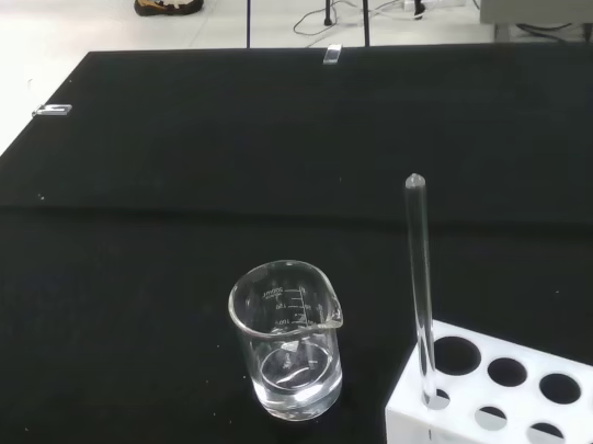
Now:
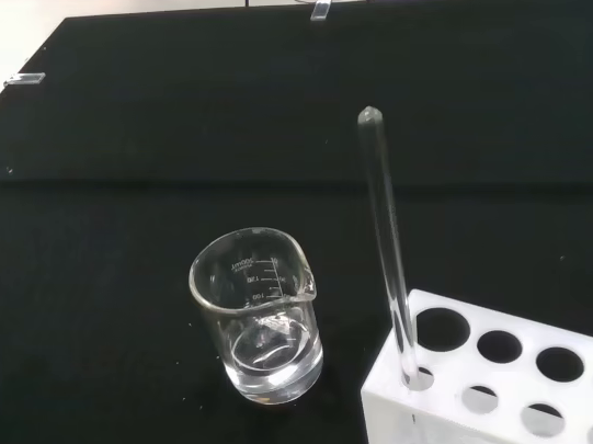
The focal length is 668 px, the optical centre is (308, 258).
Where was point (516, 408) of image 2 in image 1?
[523, 426]
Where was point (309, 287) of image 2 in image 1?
[336, 315]
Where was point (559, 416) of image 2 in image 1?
[559, 434]
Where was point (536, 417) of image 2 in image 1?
[539, 435]
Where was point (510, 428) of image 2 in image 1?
[517, 443]
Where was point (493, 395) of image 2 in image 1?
[501, 415]
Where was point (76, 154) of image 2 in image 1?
[104, 183]
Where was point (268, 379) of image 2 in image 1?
[293, 398]
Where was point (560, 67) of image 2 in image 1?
[555, 116]
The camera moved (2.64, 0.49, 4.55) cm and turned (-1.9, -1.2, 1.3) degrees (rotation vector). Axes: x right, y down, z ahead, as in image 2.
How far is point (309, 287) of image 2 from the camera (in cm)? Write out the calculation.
In image 1: (336, 315)
Lens distortion: small
Without the rotation = (336, 315) rotated by (1.9, 1.2, -1.3) degrees = (351, 292)
Shift in x = 351 − 309 = 42 px
Pixels from centre = 351 − 308 = 43 px
Depth = (focal length × move right − pixels from centre × move ahead) ÷ shift = (668 × 2.64 − 43 × 4.55) ÷ 42 = (1763.52 − 195.65) ÷ 42 = 1567.87 ÷ 42 = 37.3 cm
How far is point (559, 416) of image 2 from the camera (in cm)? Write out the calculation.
In image 1: (559, 434)
Lens distortion: small
Without the rotation = (559, 434) rotated by (1.9, 1.2, -1.3) degrees = (577, 406)
Shift in x = 577 − 559 = 18 px
Pixels from centre = 577 − 308 = 269 px
Depth = (focal length × move right − pixels from centre × move ahead) ÷ shift = (668 × 2.64 − 269 × 4.55) ÷ 18 = (1763.52 − 1223.95) ÷ 18 = 539.57 ÷ 18 = 30.0 cm
